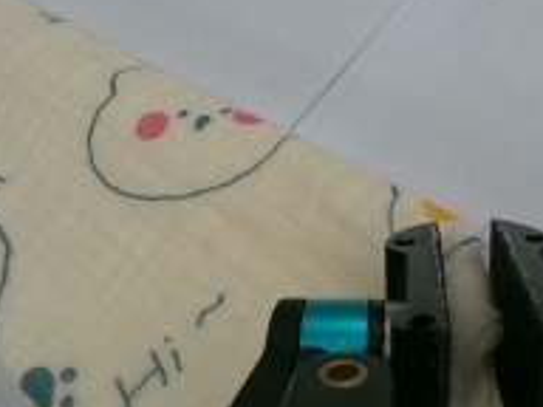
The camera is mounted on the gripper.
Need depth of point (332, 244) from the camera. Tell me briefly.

Point (332, 244) sits about 10cm away.

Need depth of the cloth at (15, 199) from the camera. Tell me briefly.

The cloth at (15, 199) sits about 15cm away.

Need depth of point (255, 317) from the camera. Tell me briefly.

Point (255, 317) sits about 10cm away.

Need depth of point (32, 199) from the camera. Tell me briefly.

Point (32, 199) sits about 15cm away.

